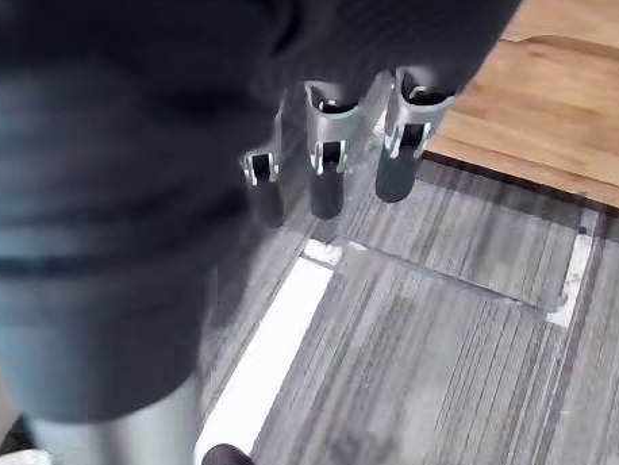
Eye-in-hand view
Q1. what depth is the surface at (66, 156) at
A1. about 6.0 cm

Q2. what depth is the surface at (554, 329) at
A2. about 70.4 cm

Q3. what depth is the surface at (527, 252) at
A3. about 77.0 cm

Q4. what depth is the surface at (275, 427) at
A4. about 61.0 cm

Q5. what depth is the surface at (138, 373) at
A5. about 9.0 cm

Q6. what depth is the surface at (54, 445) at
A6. about 10.2 cm

